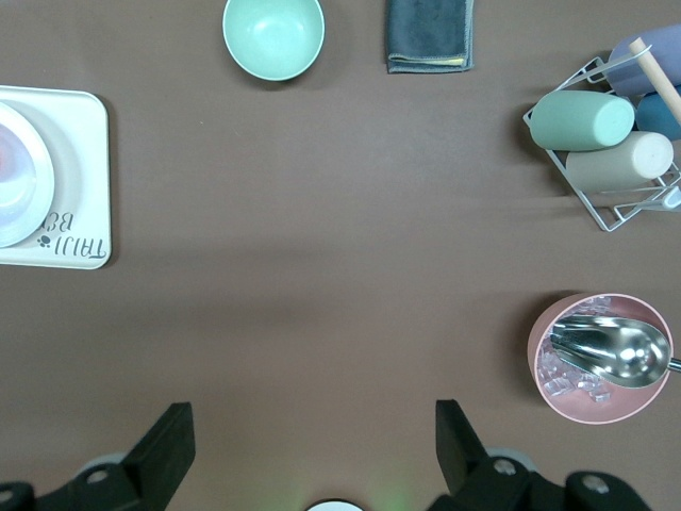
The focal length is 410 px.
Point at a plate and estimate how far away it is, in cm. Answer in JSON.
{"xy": [27, 170], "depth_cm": 61.9}
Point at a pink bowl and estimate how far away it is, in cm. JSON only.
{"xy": [576, 405], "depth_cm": 61.9}
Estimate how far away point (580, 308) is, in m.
0.607
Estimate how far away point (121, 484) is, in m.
0.100
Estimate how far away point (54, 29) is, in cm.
59.1
